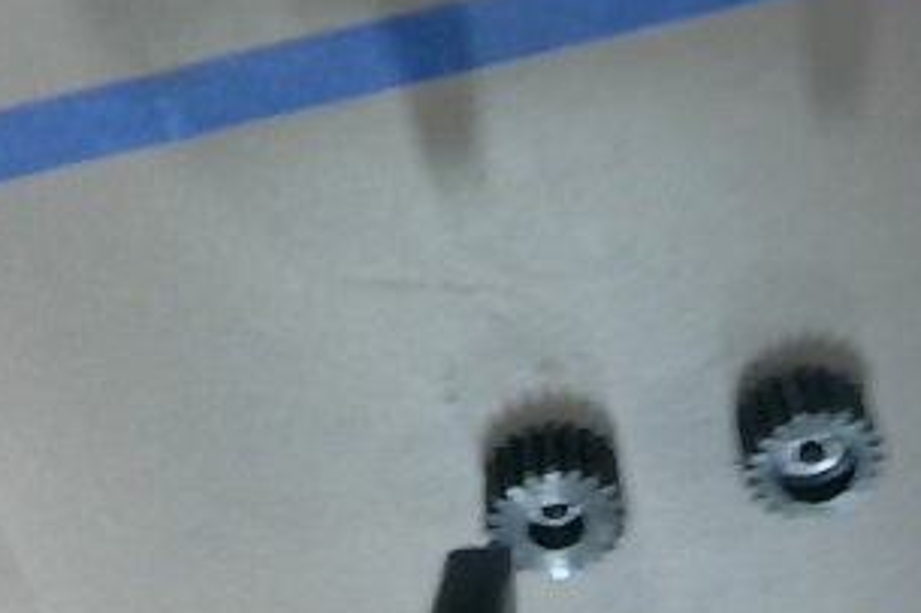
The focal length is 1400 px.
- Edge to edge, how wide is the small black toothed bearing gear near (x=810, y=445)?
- 20 millimeters
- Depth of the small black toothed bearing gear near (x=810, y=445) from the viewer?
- 216 millimeters
